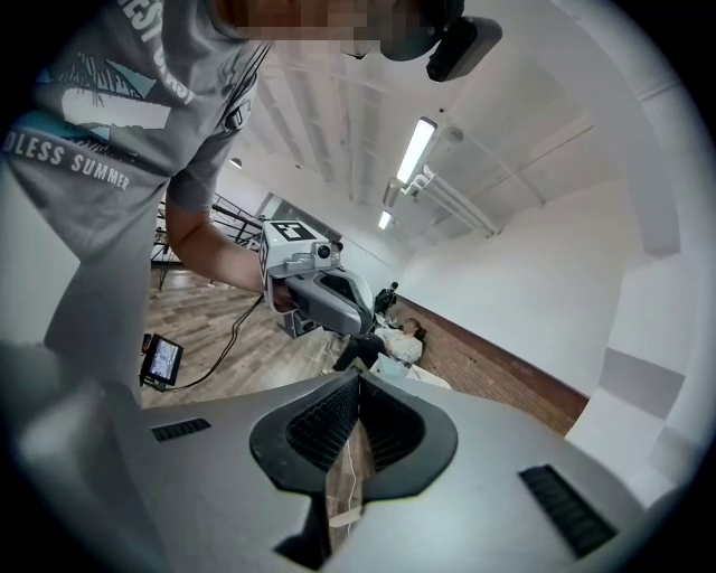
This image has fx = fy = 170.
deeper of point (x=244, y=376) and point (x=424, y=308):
point (x=424, y=308)
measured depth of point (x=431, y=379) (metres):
0.90
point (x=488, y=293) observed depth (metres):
1.28
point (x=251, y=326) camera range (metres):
1.77
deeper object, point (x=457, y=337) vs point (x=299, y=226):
point (x=457, y=337)
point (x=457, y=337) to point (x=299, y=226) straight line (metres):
1.67
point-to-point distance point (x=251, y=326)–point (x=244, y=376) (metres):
0.76
